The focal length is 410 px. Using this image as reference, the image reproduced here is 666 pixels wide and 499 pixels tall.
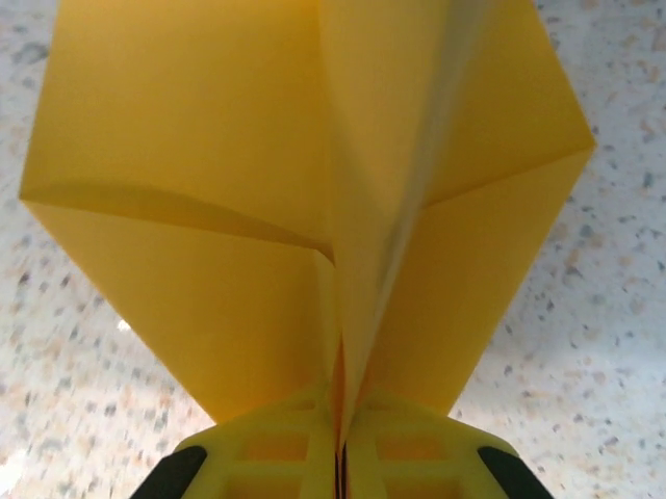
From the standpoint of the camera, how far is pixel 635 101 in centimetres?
8.1

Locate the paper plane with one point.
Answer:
(208, 156)

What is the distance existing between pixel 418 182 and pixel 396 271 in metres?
0.018

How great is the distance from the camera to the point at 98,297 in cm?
9.3

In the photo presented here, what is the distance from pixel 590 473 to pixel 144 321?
0.122m

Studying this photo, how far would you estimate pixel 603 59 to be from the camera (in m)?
0.079

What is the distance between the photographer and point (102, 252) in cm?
8.1

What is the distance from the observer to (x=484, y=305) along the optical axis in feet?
0.295

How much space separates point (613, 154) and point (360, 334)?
6.5 centimetres

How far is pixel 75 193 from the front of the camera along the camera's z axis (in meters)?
0.079

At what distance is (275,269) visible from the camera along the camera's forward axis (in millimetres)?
83

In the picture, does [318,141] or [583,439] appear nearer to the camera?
[318,141]

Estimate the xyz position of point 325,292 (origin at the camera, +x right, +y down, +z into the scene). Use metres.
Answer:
(-0.002, 0.008, 0.084)

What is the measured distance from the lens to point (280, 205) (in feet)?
0.266

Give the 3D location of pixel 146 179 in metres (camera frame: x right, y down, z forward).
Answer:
(-0.037, -0.015, 0.079)

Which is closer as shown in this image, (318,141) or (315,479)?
(315,479)

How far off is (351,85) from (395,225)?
28 mm

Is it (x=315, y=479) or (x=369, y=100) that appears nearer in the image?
(x=315, y=479)
